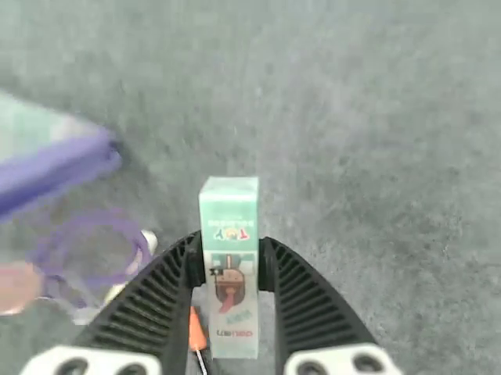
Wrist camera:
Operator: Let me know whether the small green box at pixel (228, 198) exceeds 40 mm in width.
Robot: No
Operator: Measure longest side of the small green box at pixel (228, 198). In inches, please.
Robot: Around 2.6 in
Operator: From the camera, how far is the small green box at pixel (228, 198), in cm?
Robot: Around 11.3 cm
